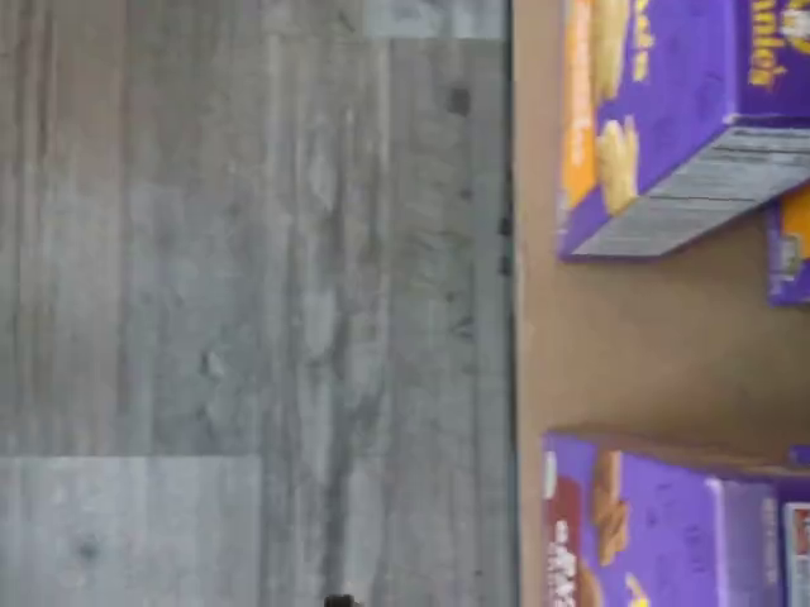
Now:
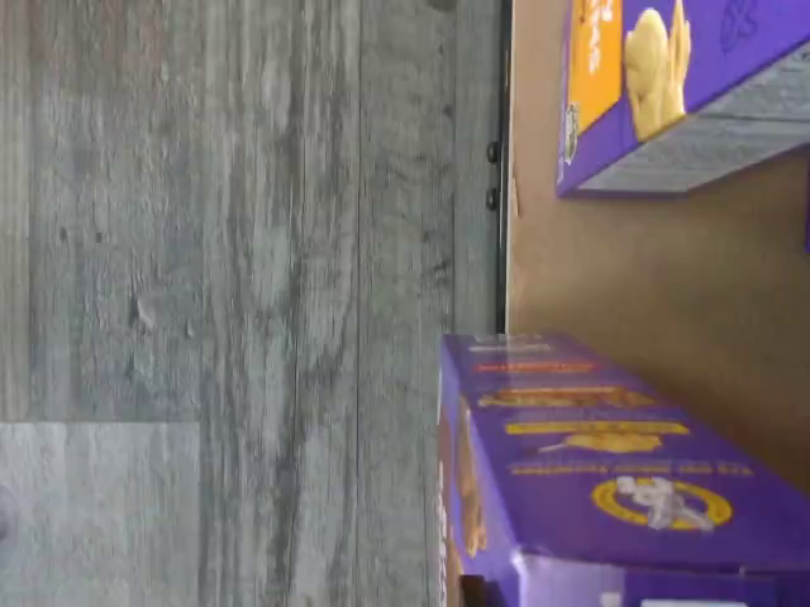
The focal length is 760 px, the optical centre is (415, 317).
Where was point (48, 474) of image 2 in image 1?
[132, 503]
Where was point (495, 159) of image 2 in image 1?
[505, 233]
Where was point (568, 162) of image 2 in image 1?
[564, 233]
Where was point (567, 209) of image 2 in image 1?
[565, 272]
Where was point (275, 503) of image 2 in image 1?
[324, 527]
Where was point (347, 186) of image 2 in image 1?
[383, 256]
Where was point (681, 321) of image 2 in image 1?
[663, 361]
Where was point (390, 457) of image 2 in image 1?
[422, 486]
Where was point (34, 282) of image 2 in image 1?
[124, 340]
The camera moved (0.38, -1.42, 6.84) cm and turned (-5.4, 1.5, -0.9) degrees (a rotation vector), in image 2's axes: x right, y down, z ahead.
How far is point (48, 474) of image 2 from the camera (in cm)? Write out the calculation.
Match in image 1: (132, 503)
Lens distortion: small
Corrected for the turn = (132, 503) rotated by (5.4, -1.5, 0.9) degrees = (112, 426)
Shift in x = 112 − 48 = 64 px
Pixels from centre = 112 − 415 = -303 px
Depth = (focal length × move right − pixels from centre × move ahead) ÷ shift = (760 × 0.38 − (-303) × 6.84) ÷ 64 = (288.8 − (-2072.52)) ÷ 64 = 2361.32 ÷ 64 = 36.9 cm
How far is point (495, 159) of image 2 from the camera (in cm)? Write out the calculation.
Match in image 1: (505, 233)
Lens distortion: small
Corrected for the turn = (505, 233) rotated by (5.4, -1.5, 0.9) degrees = (488, 161)
Shift in x = 488 − 495 = -7 px, too small to triangulate
Estimated depth ≈ 37.8 cm
